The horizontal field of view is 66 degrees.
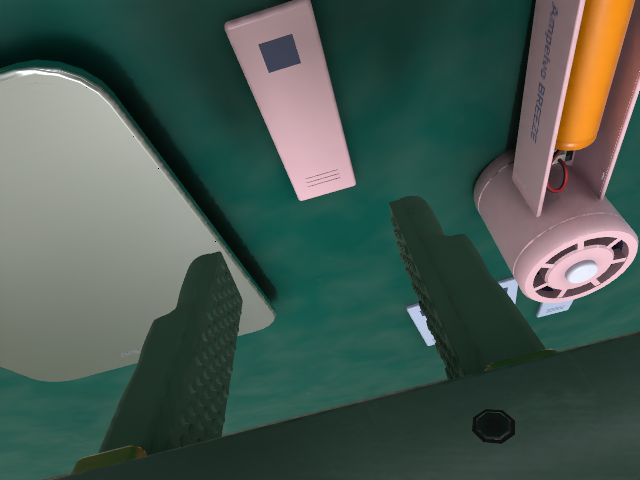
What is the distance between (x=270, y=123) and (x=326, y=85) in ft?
0.090

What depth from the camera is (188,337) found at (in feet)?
0.373

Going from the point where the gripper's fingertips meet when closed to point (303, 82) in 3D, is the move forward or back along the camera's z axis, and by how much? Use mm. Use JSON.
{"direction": "forward", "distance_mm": 30}

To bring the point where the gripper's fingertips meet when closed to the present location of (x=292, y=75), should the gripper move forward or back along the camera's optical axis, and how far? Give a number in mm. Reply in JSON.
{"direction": "forward", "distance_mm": 26}

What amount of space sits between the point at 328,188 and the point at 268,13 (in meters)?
0.095

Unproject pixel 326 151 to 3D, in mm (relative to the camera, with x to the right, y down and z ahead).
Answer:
(3, -39, 216)

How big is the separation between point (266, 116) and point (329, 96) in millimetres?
26

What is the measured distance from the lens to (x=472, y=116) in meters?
0.220

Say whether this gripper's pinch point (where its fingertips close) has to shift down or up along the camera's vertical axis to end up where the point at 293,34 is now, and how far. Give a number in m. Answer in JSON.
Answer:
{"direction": "up", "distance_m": 0.074}

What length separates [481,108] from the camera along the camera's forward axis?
0.712 ft

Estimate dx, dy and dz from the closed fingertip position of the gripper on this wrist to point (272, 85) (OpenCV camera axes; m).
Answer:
(-0.015, -0.061, 0.029)

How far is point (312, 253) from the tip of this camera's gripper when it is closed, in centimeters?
13.9

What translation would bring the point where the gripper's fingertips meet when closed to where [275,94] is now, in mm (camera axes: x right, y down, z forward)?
(-14, -59, 32)

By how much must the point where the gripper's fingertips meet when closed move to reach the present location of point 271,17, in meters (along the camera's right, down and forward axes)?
(-0.013, -0.076, 0.006)

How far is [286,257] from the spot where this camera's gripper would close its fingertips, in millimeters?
139

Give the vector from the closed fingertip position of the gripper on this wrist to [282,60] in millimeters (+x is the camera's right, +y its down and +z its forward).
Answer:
(-11, -68, 20)

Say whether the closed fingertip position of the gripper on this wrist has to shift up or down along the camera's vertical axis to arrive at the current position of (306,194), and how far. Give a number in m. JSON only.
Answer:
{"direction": "up", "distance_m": 0.026}

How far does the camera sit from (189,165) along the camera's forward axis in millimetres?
213

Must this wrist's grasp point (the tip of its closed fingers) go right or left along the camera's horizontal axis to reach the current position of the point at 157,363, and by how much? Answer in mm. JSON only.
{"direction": "left", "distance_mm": 33}

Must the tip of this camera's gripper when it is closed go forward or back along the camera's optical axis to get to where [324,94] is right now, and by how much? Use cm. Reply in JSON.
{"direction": "forward", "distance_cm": 3.7}
